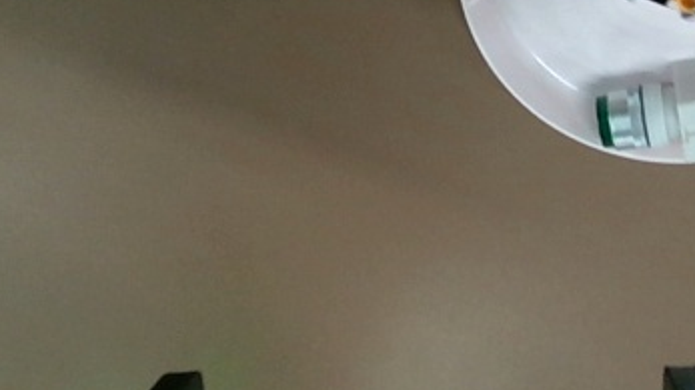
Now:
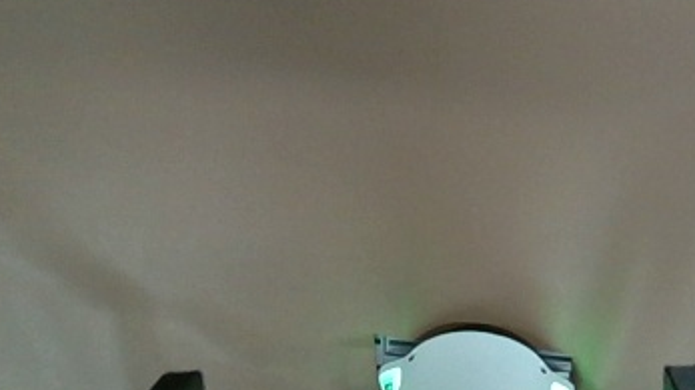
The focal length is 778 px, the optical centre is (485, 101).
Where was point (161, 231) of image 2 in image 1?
out of view
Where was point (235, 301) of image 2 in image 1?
out of view
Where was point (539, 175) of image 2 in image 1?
[408, 335]
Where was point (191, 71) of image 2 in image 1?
out of view
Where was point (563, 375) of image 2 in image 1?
out of view
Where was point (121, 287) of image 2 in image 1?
out of view
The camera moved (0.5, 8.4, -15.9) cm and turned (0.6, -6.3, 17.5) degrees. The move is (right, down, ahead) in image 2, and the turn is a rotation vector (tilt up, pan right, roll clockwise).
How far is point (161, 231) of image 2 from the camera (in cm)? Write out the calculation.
Match in image 1: out of view, so can't triangulate
Depth by eye ≈ 67.8 cm
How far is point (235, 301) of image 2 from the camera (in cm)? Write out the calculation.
Match in image 1: out of view, so can't triangulate
Depth by eye ≈ 72.1 cm
